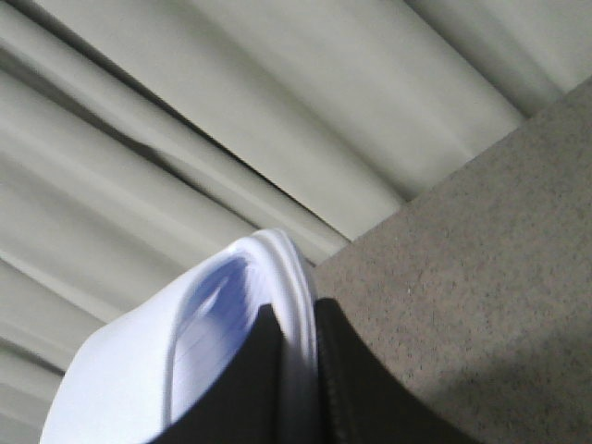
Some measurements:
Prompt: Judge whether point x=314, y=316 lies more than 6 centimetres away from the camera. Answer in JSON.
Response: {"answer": true}

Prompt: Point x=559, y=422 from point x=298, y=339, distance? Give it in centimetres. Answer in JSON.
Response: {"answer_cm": 28.1}

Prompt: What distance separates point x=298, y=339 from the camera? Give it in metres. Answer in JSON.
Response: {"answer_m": 0.094}

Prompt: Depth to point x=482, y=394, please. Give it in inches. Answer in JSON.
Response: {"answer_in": 13.6}

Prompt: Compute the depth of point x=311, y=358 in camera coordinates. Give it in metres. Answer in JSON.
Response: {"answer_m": 0.090}

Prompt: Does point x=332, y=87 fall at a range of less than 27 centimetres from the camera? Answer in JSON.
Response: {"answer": false}

